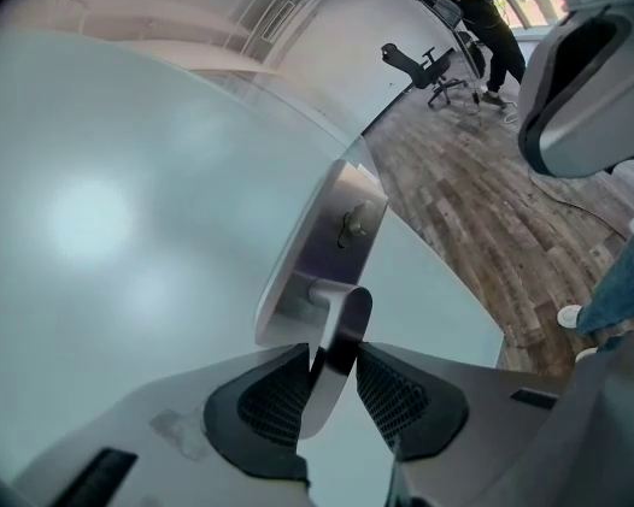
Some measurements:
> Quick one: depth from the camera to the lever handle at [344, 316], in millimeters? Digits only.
93
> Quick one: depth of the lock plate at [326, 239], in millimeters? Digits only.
127
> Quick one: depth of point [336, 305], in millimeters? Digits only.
96
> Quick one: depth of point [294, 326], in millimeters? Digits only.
121
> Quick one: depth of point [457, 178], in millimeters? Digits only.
1215
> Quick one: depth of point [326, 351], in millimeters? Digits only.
89
